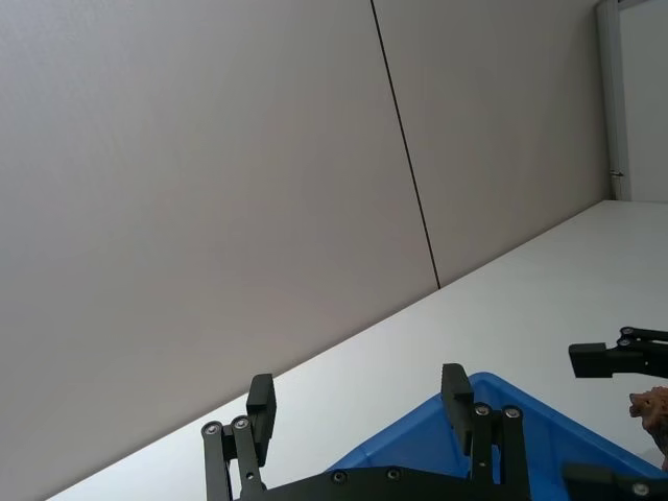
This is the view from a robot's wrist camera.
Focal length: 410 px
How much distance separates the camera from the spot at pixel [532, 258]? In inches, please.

25.8

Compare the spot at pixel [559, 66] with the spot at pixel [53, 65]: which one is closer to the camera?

spot at pixel [53, 65]

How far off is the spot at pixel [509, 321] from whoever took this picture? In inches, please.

20.3

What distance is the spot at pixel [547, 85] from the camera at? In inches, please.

26.4

